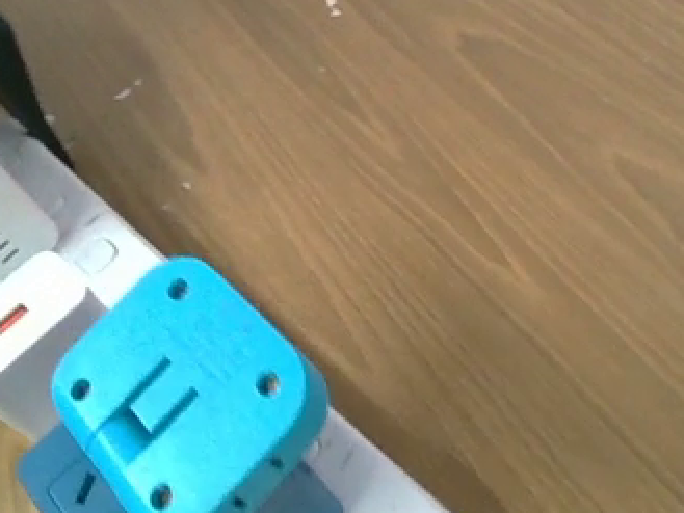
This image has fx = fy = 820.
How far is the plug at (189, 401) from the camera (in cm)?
19.8
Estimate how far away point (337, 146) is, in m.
0.388
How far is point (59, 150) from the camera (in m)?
0.397
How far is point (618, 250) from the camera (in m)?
0.326
